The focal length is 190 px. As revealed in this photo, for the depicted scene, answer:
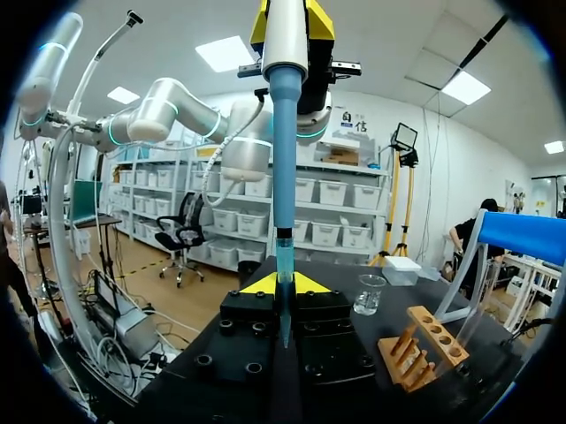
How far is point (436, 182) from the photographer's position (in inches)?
80.32

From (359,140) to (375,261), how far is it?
60.20 inches

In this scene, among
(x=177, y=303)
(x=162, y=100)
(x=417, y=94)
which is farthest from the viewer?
(x=417, y=94)

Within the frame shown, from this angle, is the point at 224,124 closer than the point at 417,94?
Yes

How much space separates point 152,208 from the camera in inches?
87.88

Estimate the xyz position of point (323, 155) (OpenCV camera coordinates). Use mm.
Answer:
(436, -617, 2152)

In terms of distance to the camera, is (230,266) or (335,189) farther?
(230,266)

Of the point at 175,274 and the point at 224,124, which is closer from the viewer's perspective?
the point at 224,124

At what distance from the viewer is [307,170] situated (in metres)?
2.26

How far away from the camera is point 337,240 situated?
191.7 centimetres

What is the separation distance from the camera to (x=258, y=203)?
2352 mm

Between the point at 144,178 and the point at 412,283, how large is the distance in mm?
3279

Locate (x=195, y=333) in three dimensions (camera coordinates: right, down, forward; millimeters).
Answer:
(-644, 893, 966)

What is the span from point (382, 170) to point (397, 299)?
1581 mm

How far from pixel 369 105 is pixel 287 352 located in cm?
282.0

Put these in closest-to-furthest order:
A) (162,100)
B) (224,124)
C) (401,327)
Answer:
1. (401,327)
2. (162,100)
3. (224,124)

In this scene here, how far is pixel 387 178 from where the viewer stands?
6.015 feet

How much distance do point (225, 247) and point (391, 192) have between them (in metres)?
1.90

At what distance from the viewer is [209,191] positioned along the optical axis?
204.7 centimetres

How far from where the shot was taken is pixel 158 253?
222.9 centimetres

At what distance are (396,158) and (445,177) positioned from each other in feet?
4.36

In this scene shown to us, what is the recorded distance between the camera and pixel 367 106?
218.9cm

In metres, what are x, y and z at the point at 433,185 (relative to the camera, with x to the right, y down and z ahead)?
(2.101, -0.306, 2.049)
